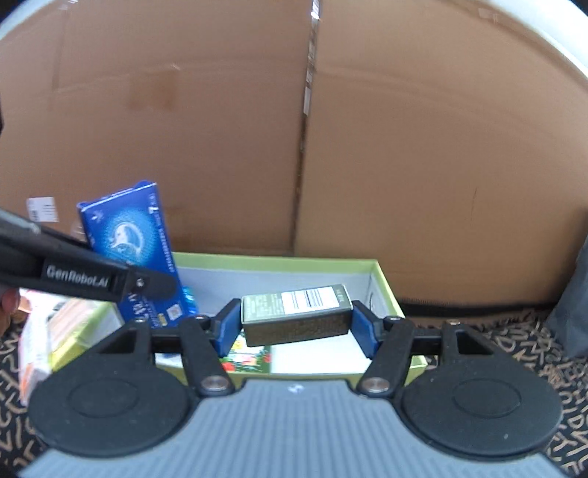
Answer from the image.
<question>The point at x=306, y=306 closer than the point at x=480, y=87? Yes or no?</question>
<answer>yes</answer>
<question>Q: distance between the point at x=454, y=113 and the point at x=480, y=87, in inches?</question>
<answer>2.2</answer>
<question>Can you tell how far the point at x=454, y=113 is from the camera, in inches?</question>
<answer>9.9</answer>
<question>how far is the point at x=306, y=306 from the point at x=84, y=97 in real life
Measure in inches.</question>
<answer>14.8</answer>
